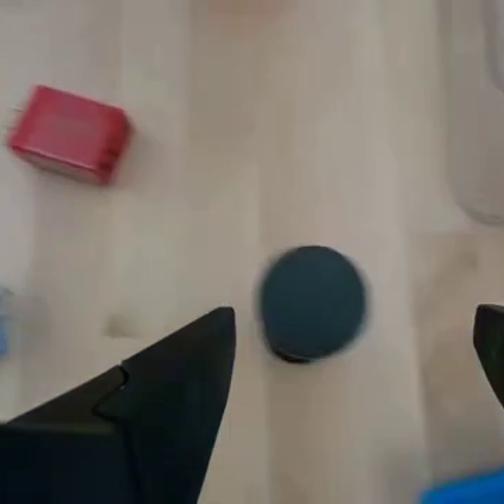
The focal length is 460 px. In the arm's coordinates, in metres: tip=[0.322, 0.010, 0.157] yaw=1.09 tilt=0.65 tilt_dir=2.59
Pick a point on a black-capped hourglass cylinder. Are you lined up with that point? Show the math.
Black-capped hourglass cylinder: pixel (312, 303)
Where the gripper would land, going straight down: (336, 351)
Offset right in the image ≈ -0.010 m
Offset up in the image ≈ 0.020 m
Image right, in the arm's axes = (cos(yaw), sin(yaw)) = (cos(1.09), sin(1.09)) = (0.462, 0.887)
Image up, in the arm's axes = (-sin(yaw), cos(yaw)) = (-0.887, 0.462)
Move = offset right × image right + offset up × image up = -0.010 × (0.462, 0.887) + 0.020 × (-0.887, 0.462) = (-0.022, 0.000) m
New position = tip + move = (0.322, 0.010) + (-0.022, 0.000) = (0.300, 0.010) m
Length of the move = √((-0.022)² + 0.000²) = 0.022 m
Lined up (within 0.02 m)? 0.022 ≥ 0.02, so no
